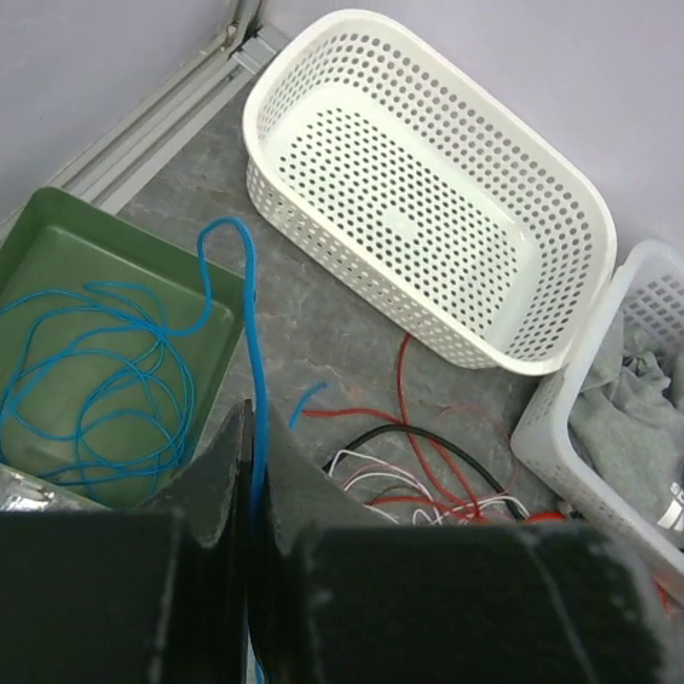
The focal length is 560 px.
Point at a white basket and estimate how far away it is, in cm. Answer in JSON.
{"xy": [389, 167], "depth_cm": 57.8}
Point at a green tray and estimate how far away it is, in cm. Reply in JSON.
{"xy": [63, 245], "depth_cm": 45.4}
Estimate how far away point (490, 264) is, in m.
0.582
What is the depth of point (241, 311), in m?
0.471
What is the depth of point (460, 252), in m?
0.574
